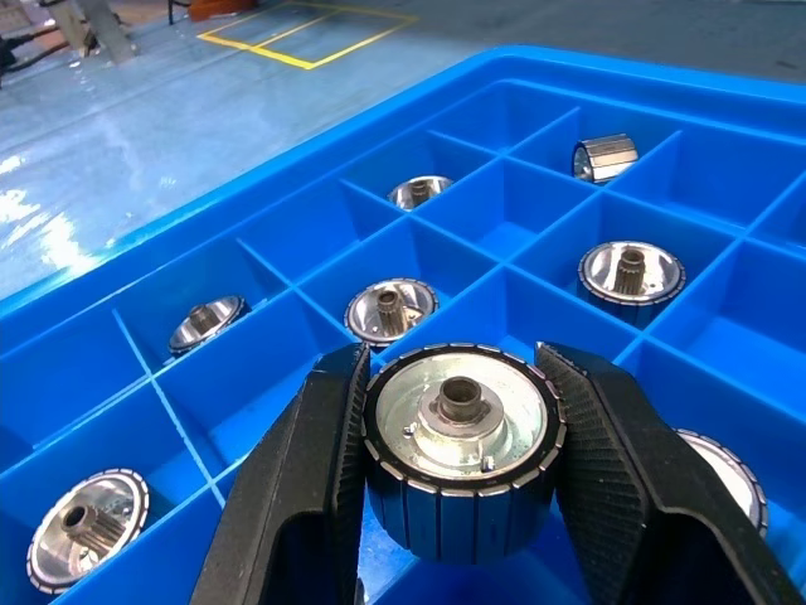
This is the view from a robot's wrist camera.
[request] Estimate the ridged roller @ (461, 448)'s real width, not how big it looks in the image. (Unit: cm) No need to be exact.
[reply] About 3 centimetres
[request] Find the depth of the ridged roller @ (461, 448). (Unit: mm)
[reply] About 76 millimetres
